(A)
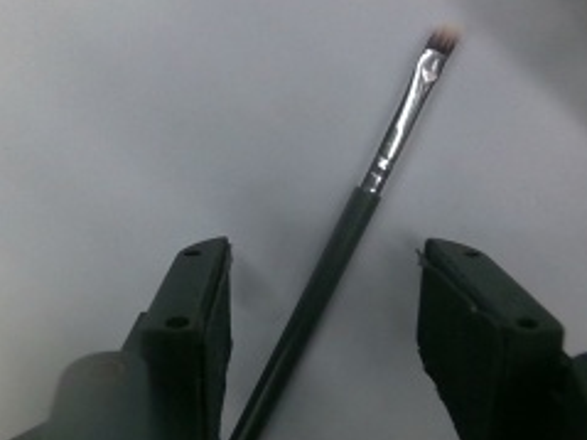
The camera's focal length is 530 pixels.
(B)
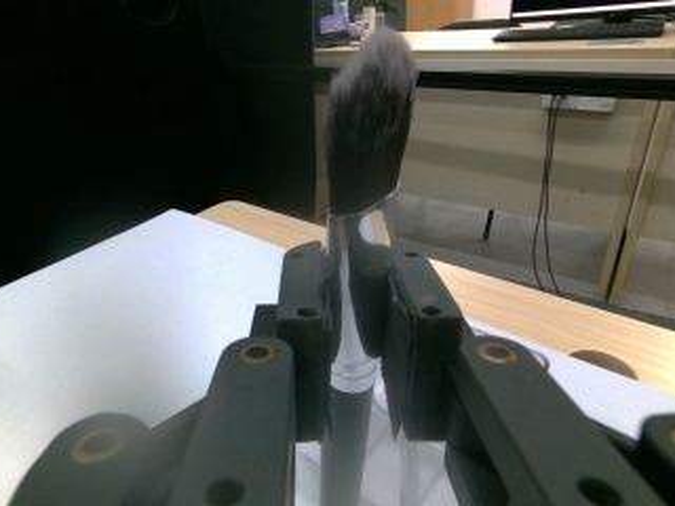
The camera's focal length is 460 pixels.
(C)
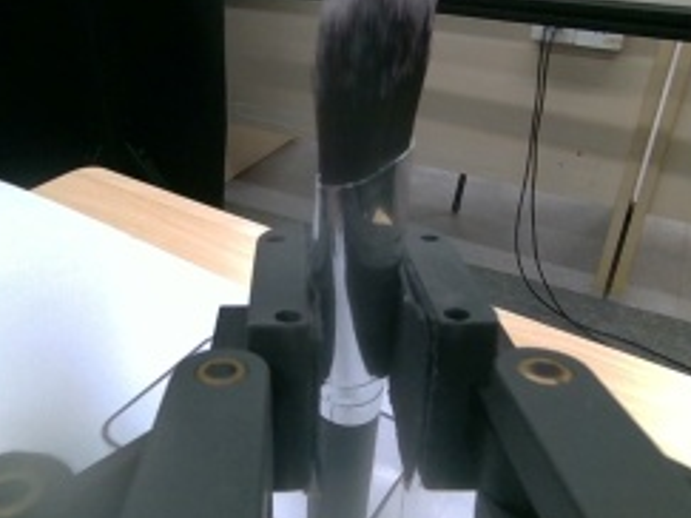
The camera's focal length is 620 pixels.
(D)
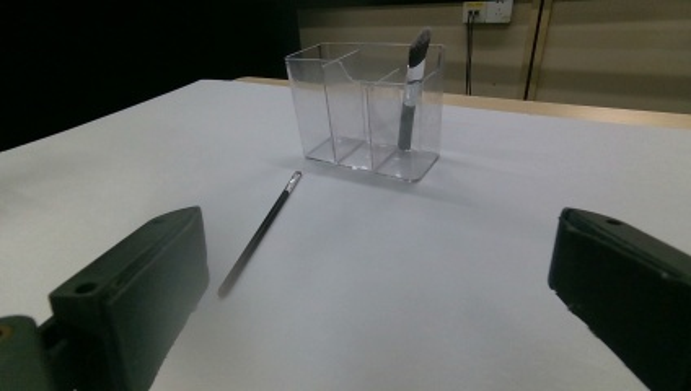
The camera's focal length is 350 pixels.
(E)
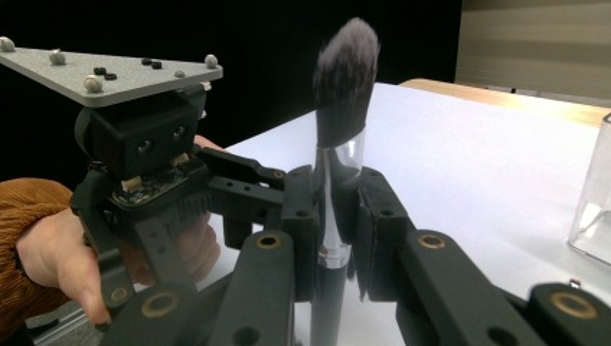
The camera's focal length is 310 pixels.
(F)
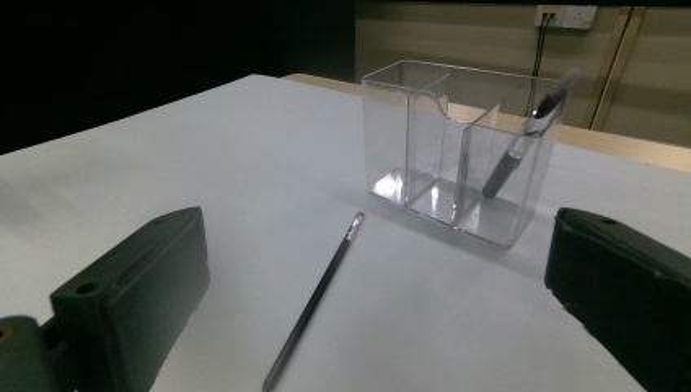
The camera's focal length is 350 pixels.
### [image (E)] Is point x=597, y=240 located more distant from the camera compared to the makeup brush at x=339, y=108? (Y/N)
Y

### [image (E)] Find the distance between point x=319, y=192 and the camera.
3.4 in

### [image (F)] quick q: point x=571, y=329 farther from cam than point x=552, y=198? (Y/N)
N

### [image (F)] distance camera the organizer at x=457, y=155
9.1 in

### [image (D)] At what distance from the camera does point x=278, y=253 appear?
9.8 in

